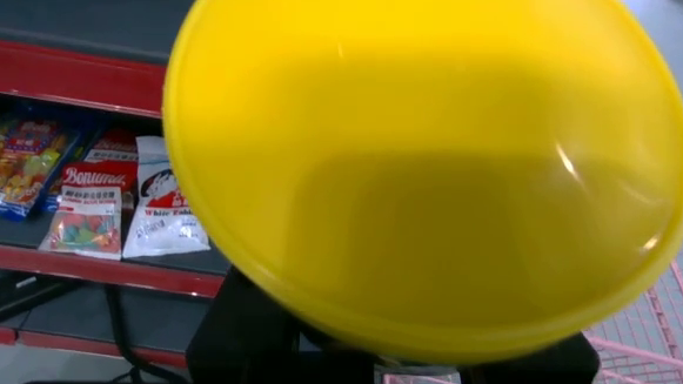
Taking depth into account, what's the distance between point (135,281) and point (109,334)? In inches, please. 16.4
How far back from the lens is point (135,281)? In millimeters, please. 637
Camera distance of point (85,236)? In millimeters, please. 624
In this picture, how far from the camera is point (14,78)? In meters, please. 0.292
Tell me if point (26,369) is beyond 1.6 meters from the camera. Nope.
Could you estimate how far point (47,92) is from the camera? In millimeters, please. 295
